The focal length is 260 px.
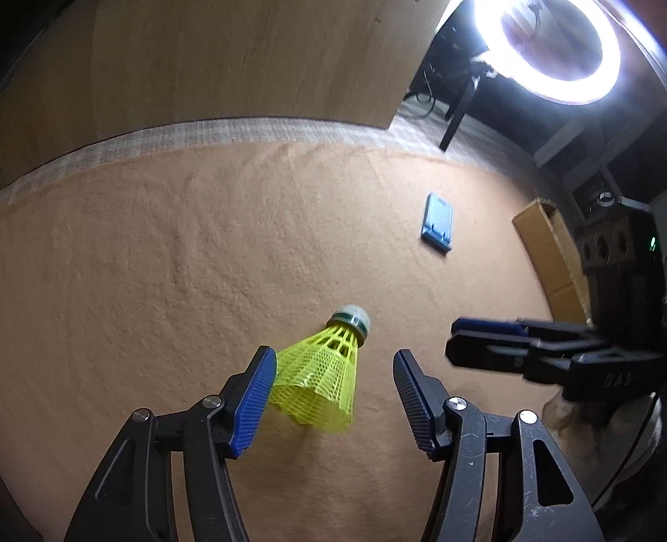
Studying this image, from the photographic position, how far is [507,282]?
0.296 metres

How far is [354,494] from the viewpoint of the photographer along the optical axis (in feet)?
0.464

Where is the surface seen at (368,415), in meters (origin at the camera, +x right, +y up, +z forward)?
(0.024, -0.097, 0.170)

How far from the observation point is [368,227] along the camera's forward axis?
0.237 metres

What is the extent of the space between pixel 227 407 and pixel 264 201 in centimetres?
17.7

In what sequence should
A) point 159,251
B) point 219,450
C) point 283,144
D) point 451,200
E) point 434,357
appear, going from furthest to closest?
point 451,200 > point 283,144 > point 434,357 > point 159,251 > point 219,450

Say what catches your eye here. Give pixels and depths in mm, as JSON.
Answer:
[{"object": "shuttlecock", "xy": [323, 375], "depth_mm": 126}]

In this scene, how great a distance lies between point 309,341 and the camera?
0.152 meters

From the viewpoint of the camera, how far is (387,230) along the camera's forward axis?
0.244 metres

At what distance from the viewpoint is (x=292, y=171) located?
23.1 cm

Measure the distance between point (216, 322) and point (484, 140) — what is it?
0.750 meters

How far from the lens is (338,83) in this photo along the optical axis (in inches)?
9.80

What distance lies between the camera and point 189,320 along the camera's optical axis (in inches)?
5.99

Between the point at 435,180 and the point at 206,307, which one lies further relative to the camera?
the point at 435,180

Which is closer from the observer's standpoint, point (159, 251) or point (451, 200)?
point (159, 251)

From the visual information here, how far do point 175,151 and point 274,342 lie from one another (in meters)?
0.208

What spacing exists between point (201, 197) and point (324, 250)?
115 millimetres

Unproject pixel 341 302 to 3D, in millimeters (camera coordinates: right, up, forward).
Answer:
(5, -15, 198)
